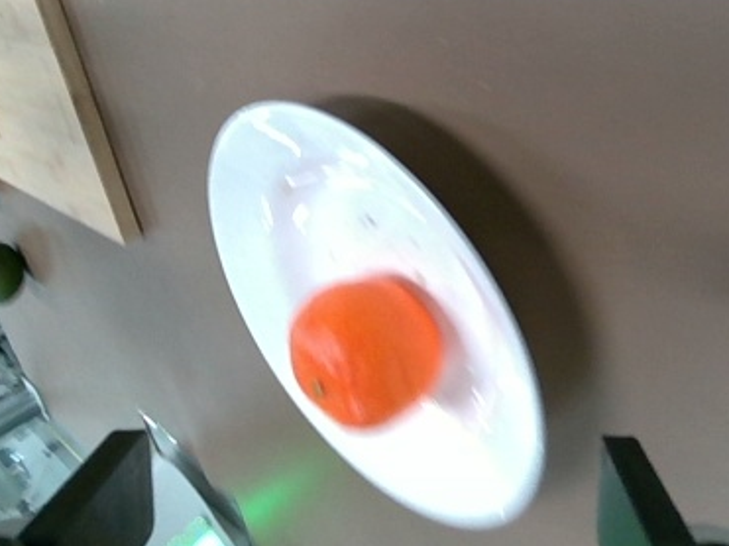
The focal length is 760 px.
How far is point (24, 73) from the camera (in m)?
0.61
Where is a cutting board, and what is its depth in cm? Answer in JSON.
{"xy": [48, 148], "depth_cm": 64.4}
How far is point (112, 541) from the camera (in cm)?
13.1
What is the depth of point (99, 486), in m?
0.13
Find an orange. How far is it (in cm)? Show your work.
Location: (368, 338)
Edge pixels: (298, 382), (432, 318)
Apparent size = √((432 - 298)² + (382 - 318)²) = 148 px
Physical size ≈ 6.9 cm
Depth = focal length · physical size / apparent size = 760 · 6.9 / 148 = 35.4 cm
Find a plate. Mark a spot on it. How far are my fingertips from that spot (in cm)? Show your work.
Where the fingertips would meet: pixel (381, 452), depth ≈ 16.4 cm
Plate: pixel (315, 207), depth ≈ 38.7 cm
Ahead = object depth - fingertip depth = 38.7 - 16.4 = 22.3 cm
Right of the fingertips ≈ -4.8 cm
Down from the fingertips ≈ -4.4 cm
Total distance = √(ahead² + right² + down²) = √(22.3² + (-4.8)² + (-4.4)²) = 23.2 cm
